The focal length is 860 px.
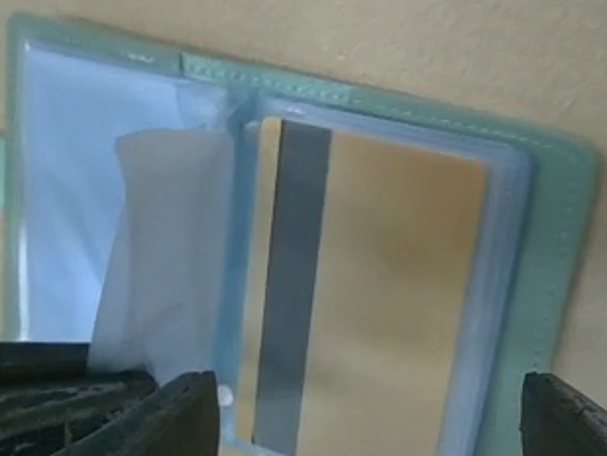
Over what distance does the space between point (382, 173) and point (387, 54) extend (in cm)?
2.8

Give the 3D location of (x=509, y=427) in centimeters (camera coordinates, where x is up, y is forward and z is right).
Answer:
(-4.9, 20.4, 5.1)

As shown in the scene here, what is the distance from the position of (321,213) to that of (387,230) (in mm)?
18

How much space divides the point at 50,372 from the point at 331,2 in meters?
0.101

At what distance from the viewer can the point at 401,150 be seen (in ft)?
0.648

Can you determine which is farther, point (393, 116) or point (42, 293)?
point (42, 293)

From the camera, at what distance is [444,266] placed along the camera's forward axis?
20.1 centimetres

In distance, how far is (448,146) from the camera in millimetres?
191

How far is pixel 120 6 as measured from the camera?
230 millimetres

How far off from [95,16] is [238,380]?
107 millimetres

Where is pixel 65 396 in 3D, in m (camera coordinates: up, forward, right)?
(-0.030, 0.157, -0.042)

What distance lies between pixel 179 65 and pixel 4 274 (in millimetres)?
107

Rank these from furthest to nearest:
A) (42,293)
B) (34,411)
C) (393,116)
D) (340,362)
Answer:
1. (42,293)
2. (340,362)
3. (393,116)
4. (34,411)

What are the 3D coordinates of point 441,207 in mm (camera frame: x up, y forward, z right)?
(5, 197, 32)

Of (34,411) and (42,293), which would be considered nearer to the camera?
(34,411)

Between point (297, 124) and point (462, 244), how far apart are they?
5.0 cm

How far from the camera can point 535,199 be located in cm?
18.3

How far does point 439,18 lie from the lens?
0.603 feet

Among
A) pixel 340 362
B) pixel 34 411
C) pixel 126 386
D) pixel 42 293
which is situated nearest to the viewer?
pixel 34 411

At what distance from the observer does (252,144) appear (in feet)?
0.711

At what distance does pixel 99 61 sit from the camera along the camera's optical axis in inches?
9.37

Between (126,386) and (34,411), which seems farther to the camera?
(126,386)

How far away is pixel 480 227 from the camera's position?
0.631ft
